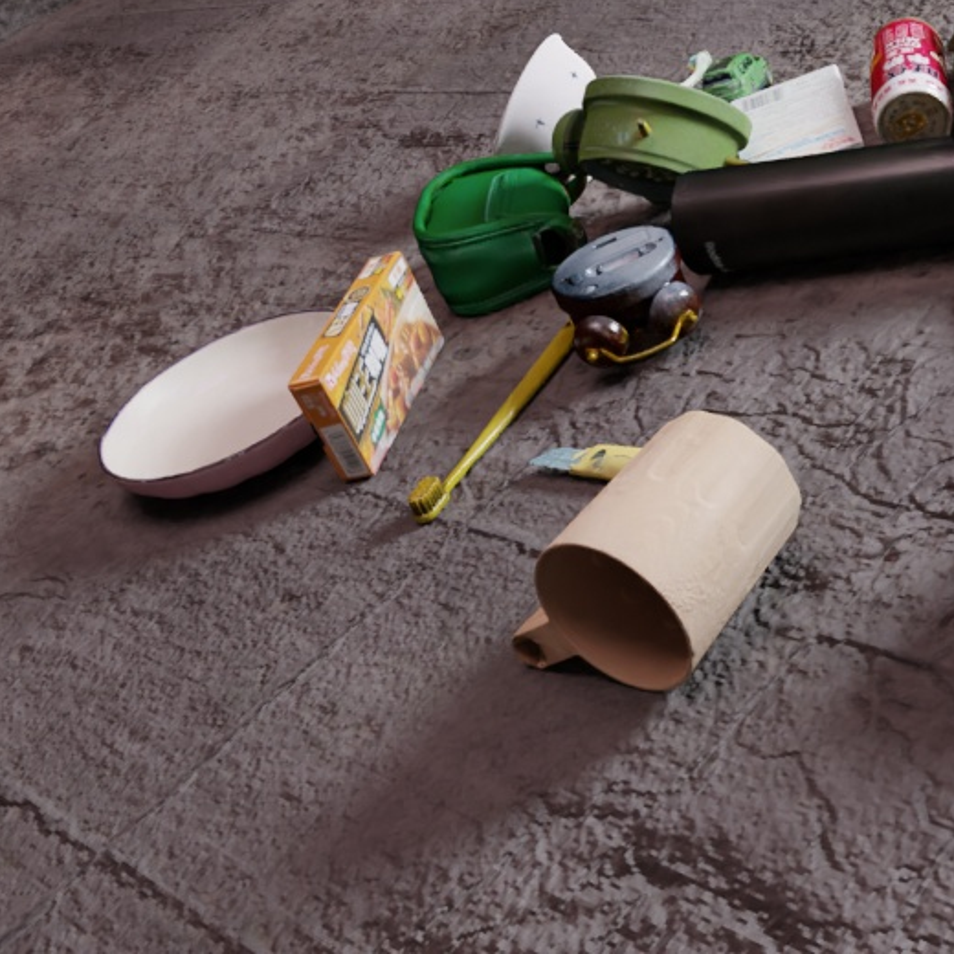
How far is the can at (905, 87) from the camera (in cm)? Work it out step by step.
Edge pixels: (900, 17), (915, 139)
Physical size across the view ≈ 8.4 cm
Apparent size = √((915 - 900)² + (139 - 17)²) = 123 px
Focal length ≈ 1680 px
Distance from the camera = focal length × physical size / apparent size = 1680 × 8.4 / 123 = 114.7 cm
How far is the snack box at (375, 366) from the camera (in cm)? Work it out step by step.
Edge pixels: (398, 251), (349, 481)
Physical size across the view ≈ 14.8 cm
Apparent size = √((398 - 349)² + (481 - 251)²) = 235 px
Distance from the camera = focal length × physical size / apparent size = 1680 × 14.8 / 235 = 105.8 cm
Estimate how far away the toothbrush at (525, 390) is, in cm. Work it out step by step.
Edge pixels: (571, 324), (413, 517)
Physical size across the view ≈ 14.9 cm
Apparent size = √((571 - 413)² + (517 - 324)²) = 249 px
Distance from the camera = focal length × physical size / apparent size = 1680 × 14.9 / 249 = 100.5 cm
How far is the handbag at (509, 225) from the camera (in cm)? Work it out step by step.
Edge pixels: (414, 235), (584, 235)
Physical size across the view ≈ 12.1 cm
Apparent size = 584 - 414 = 170 px
Distance from the camera = focal length × physical size / apparent size = 1680 × 12.1 / 170 = 119.6 cm
